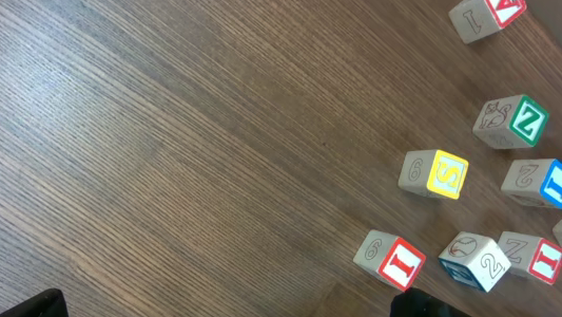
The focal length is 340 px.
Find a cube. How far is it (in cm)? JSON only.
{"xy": [472, 259], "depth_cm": 25.3}
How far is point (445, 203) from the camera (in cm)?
28.1
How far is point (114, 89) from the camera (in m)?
0.221
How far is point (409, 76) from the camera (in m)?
0.270
